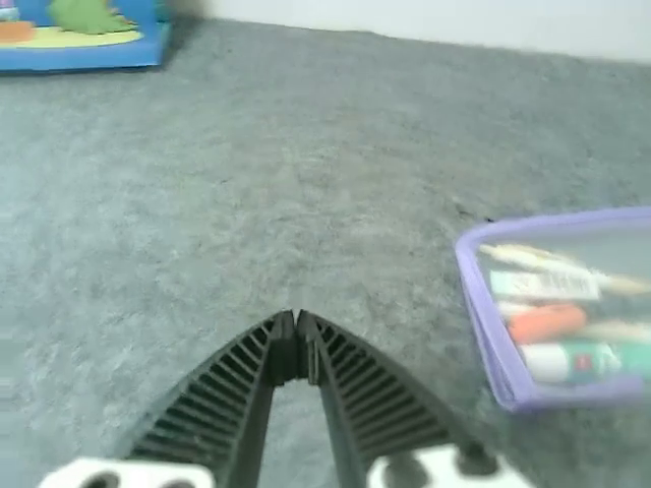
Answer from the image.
<question>Measure pixel (183, 99) to pixel (449, 26), straight line. Give it in millimeters.</question>
<answer>259</answer>
<question>Estimate the camera's range to pixel (449, 26). Give it in millimeters.</question>
<answer>443</answer>
<question>More than 200 millimeters between the camera and pixel (390, 134)?</question>
<answer>Yes.</answer>
<question>Distance of pixel (285, 348) from the lens in millimeters?</question>
<answer>117</answer>
<question>Which lies at the greater depth: pixel (405, 429) or pixel (128, 301)?</question>
<answer>pixel (128, 301)</answer>
<question>Using depth, how far is pixel (405, 429) from pixel (128, 301) in millimeters?</question>
<answer>234</answer>
<question>Estimate the camera's range to pixel (183, 99). Give it in millimeters.</question>
<answer>396</answer>
<question>So how far away from us is pixel (399, 49) in this picture in millimeters?</question>
<answer>439</answer>
